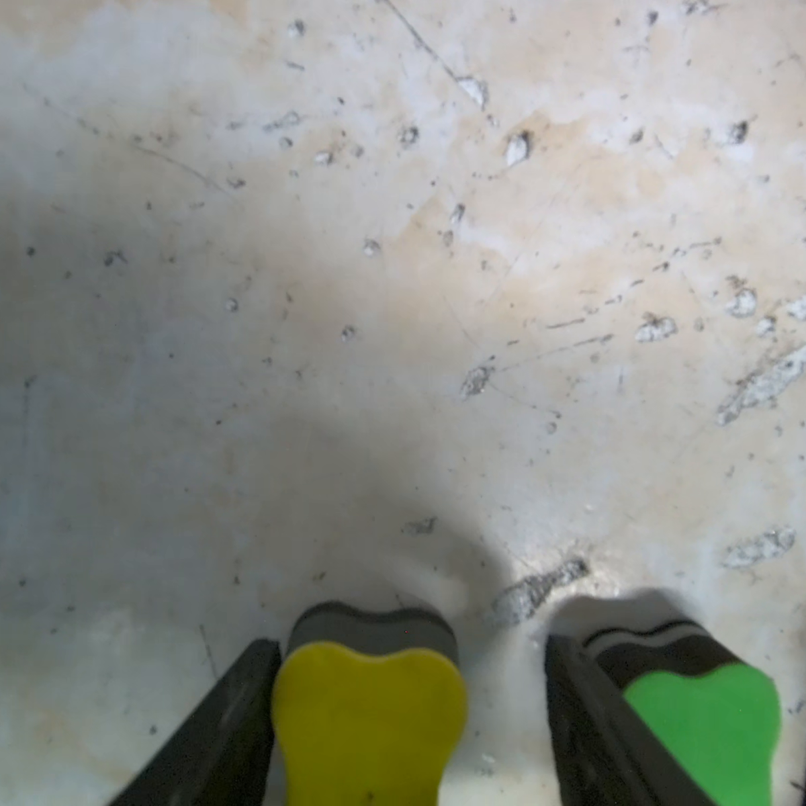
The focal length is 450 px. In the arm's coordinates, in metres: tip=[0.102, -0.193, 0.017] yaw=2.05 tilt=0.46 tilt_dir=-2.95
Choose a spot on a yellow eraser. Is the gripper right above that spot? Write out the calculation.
Yellow eraser: at (369, 713)
Where the gripper would land: (421, 659)
Gap right in the image: about -0.011 m
Gap up in the image: about -0.002 m
Image right, in the arm's axes = (cos(yaw), sin(yaw)) = (cos(2.05), sin(2.05)) = (-0.461, 0.887)
Image up, in the arm's axes = (-sin(yaw), cos(yaw)) = (-0.887, -0.461)
Move = gap right * image right + gap up * image up = -0.011 * (-0.461, 0.887) + (-0.002) * (-0.887, -0.461) = (0.007, -0.009) m
Goal = tip + move = (0.102, -0.193) + (0.007, -0.009) = (0.109, -0.202) m
Distance to move = sqrt(0.007^2 + (-0.009)^2) = 0.011 m
Lined up (within 0.02 m)? 0.011 < 0.02, so yes
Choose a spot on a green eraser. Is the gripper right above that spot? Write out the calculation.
Green eraser: at (705, 720)
Where the gripper would land: (421, 659)
Gap right in the image: about 0.060 m
Gap up in the image: about -0.012 m
Image right, in the arm's axes = (cos(yaw), sin(yaw)) = (cos(2.05), sin(2.05)) = (-0.461, 0.887)
Image up, in the arm's axes = (-sin(yaw), cos(yaw)) = (-0.887, -0.461)
Move = gap right * image right + gap up * image up = 0.060 * (-0.461, 0.887) + (-0.012) * (-0.887, -0.461) = (-0.017, 0.059) m
Goal = tip + move = (0.102, -0.193) + (-0.017, 0.059) = (0.085, -0.134) m
Distance to move = sqrt((-0.017)^2 + 0.059^2) = 0.061 m
Lined up (within 0.02 m)? 0.061 >= 0.02, so no
